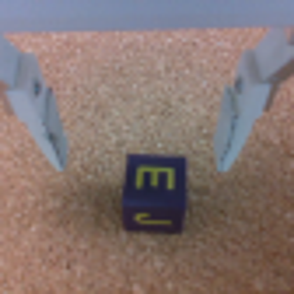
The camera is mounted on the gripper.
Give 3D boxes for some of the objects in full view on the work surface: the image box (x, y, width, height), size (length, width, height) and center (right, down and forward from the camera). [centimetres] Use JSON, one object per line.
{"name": "purple letter cube", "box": [122, 154, 64, 77], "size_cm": [3.5, 3.5, 3.6], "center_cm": [0.5, 3.0, 22.1]}

